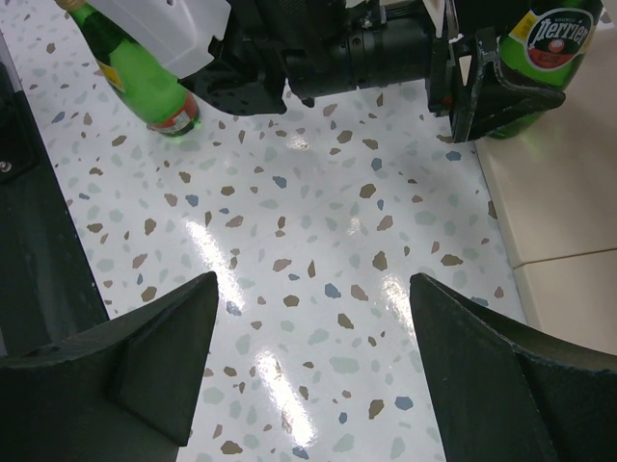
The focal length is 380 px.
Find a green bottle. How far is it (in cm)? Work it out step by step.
Position in the image: (547, 45)
Opposite edges: (519, 23), (588, 47)
Apparent size = sqrt((588 - 519)^2 + (47 - 23)^2) = 73 px
Real size ≈ 5.4 cm
Depth = focal length * real size / apparent size = 380 * 5.4 / 73 = 28.1 cm
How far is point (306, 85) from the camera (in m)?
0.292
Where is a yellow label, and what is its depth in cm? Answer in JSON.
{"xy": [110, 72], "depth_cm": 35.7}
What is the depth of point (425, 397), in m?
0.341
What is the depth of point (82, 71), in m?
0.512
